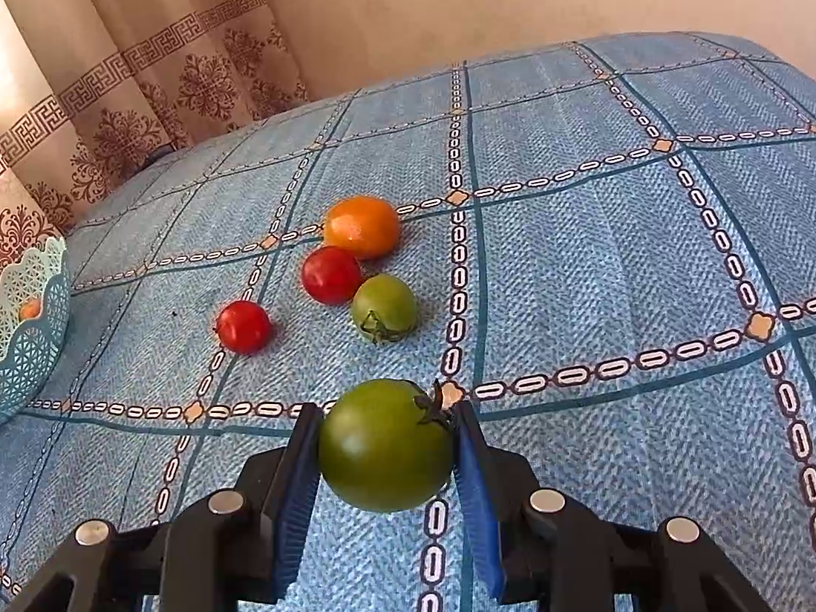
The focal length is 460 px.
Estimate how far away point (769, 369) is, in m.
0.118
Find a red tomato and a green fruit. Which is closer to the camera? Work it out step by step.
Red tomato: at (330, 272), depth ~ 21.8 cm
Green fruit: at (384, 450), depth ~ 10.0 cm
Compare the depths: 10.0 < 21.8
Closer to the camera: green fruit
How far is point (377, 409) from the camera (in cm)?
10.4
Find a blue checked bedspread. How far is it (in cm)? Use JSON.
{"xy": [693, 293], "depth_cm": 15.6}
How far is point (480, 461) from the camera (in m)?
0.088
